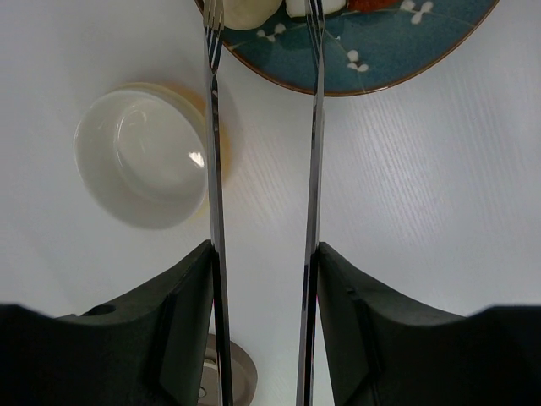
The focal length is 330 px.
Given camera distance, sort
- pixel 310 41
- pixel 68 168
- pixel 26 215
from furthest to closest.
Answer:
pixel 26 215
pixel 68 168
pixel 310 41

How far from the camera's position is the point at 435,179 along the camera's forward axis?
10.67 inches

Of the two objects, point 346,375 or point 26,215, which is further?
point 26,215

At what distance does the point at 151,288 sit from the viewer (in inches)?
3.61

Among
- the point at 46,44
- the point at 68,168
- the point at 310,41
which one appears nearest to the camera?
the point at 310,41

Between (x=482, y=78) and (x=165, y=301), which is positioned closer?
(x=165, y=301)

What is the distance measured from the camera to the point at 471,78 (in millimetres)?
240

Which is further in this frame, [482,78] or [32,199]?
[32,199]

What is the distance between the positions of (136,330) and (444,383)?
0.166 ft

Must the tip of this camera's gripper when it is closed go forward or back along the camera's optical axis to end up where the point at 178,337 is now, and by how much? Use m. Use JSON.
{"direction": "back", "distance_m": 0.065}

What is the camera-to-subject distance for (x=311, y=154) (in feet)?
0.93

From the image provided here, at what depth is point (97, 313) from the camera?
70 millimetres

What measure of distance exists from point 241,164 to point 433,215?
17.2cm

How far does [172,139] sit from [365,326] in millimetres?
249

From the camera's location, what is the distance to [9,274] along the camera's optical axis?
1.265 feet

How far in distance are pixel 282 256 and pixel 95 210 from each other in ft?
0.64

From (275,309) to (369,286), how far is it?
0.27 m

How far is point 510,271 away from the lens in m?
0.29

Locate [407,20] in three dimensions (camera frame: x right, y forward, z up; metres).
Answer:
(0.092, 0.220, 0.125)

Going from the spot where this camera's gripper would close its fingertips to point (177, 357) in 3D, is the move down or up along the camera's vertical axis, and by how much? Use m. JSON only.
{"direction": "down", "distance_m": 0.019}

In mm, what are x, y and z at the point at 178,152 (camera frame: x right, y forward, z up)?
(-81, 285, 46)

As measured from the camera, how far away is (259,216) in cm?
30.8

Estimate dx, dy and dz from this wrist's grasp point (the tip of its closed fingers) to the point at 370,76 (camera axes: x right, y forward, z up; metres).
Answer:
(0.070, 0.078, 0.109)

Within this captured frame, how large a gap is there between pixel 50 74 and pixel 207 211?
18.2 cm

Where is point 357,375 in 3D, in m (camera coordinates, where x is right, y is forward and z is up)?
(0.021, 0.078, -0.040)

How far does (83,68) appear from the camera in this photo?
11.04 inches

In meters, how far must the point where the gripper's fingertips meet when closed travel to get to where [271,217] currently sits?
0.16
